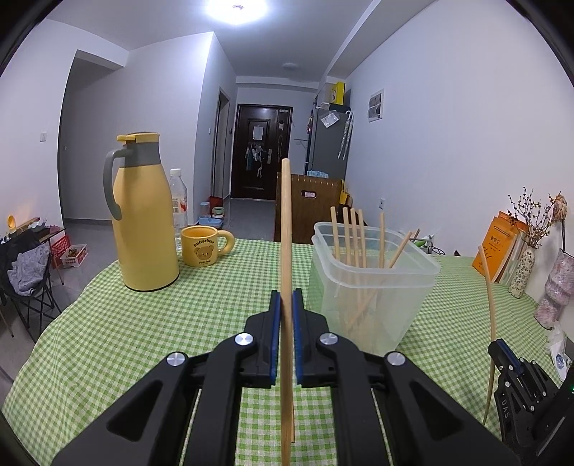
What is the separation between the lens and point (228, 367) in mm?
62

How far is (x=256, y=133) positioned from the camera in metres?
4.266

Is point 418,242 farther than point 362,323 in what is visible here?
Yes

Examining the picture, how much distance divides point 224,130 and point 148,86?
1.799m

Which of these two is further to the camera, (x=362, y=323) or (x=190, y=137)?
(x=190, y=137)

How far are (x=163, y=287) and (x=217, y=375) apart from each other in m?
0.432

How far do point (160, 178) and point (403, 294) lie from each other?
44.5cm

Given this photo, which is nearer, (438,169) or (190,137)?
(438,169)

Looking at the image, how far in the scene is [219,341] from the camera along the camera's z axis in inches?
12.31

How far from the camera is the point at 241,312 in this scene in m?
0.386

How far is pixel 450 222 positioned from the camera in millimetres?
1014

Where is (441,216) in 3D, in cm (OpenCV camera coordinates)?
(95.6, -15.9, 109.6)

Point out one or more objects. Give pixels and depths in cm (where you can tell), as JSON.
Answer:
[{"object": "yellow mug", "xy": [203, 245], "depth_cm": 50.2}, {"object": "clear bottle", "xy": [178, 204]}, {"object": "yellow flask", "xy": [141, 215], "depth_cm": 34.2}]

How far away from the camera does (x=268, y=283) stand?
0.487 m

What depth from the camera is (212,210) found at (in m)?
2.988

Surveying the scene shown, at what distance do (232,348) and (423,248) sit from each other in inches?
55.59

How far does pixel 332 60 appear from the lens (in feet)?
8.056

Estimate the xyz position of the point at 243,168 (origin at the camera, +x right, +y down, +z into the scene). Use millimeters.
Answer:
(-888, -1600, 4532)
